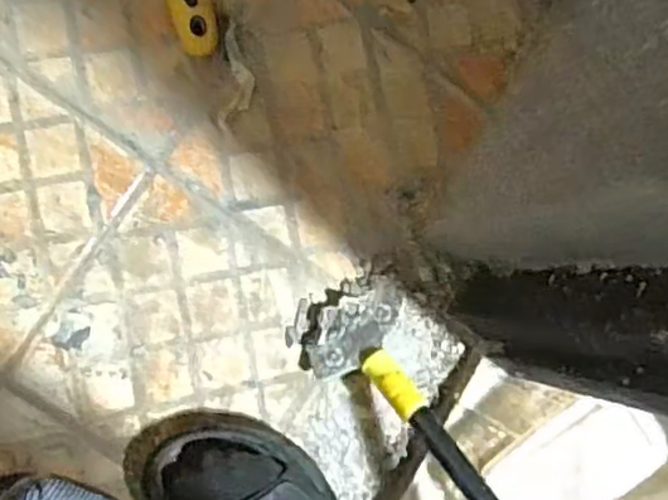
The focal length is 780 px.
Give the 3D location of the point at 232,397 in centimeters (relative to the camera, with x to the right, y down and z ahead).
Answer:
(-8.0, 11.5, 60.4)

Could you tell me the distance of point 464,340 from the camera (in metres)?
0.642

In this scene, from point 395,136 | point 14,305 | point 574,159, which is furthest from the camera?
point 395,136

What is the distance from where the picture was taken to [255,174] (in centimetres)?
61.6

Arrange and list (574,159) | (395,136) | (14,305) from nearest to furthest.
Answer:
(574,159), (14,305), (395,136)

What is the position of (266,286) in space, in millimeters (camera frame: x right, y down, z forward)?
(-54, 29, 613)

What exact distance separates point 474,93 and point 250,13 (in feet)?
0.649

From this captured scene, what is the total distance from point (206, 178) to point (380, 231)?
0.147 metres

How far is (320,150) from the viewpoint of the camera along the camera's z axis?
62.8 cm

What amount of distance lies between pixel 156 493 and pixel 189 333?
0.394 ft

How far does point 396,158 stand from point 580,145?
7.54 inches

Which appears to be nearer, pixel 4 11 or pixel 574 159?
pixel 574 159

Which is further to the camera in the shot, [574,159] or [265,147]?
[265,147]

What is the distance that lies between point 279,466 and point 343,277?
0.513ft

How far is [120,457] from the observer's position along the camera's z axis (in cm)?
58.2

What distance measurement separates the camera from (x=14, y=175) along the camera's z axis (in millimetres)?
572

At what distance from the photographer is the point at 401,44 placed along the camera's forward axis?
649 millimetres

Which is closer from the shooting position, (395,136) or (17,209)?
(17,209)

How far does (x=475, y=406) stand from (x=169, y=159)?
309mm

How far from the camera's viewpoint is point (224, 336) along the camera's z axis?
1.982 feet

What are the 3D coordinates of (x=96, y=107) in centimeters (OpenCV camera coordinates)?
(-18.5, -11.1, 59.0)

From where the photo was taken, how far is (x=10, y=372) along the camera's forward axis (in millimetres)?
567

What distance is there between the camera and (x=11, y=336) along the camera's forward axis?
0.567m
